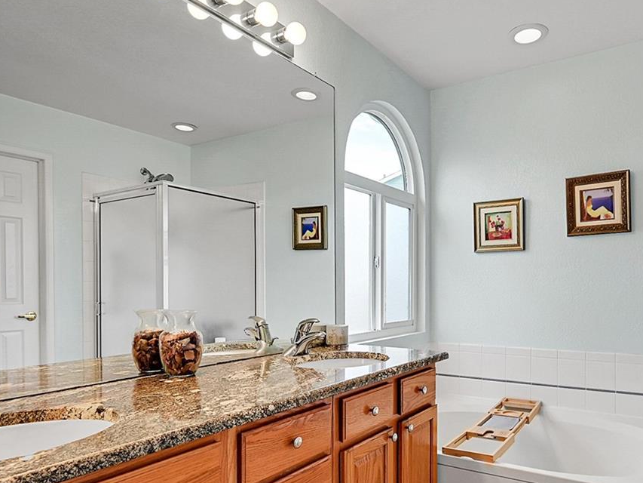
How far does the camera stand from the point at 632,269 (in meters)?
2.54

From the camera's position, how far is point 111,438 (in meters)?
0.95

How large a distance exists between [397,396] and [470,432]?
0.70 metres

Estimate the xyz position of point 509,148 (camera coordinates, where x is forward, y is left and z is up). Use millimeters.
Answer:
(3050, -1171, 564)

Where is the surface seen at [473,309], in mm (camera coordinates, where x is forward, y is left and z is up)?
(3131, -987, -438)

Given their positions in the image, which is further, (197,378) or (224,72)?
(224,72)

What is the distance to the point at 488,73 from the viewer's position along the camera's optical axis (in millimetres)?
3125

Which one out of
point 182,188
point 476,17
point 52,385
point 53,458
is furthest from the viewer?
point 476,17

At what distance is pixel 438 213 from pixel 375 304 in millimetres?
786

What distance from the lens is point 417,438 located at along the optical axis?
6.17ft

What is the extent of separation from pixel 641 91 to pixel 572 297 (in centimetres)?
117

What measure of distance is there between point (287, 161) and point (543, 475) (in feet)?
5.38

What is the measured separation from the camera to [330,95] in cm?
253

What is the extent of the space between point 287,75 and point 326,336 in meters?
1.14

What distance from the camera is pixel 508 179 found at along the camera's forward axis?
9.98 ft

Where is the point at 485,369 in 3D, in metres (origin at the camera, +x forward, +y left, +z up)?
(3.02, -1.04, -0.81)

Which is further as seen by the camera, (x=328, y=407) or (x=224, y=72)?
(x=224, y=72)

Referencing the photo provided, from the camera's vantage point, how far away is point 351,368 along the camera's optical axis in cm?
175

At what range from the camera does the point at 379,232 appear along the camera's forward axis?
3090 mm

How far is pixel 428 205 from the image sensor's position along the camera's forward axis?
132 inches

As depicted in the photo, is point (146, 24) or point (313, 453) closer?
point (313, 453)

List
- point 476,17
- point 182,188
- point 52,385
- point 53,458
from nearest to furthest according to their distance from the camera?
point 53,458 → point 52,385 → point 182,188 → point 476,17

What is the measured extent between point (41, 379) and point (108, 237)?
0.42 m
